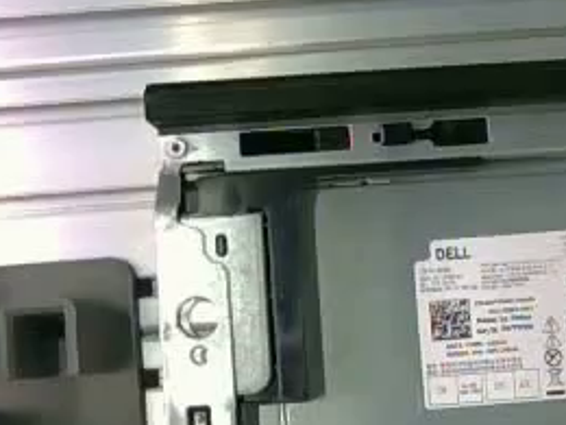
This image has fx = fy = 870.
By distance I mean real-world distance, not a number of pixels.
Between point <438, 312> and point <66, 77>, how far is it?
About 25.2cm.
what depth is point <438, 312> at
About 21.5cm.
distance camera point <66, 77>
About 41.2cm.
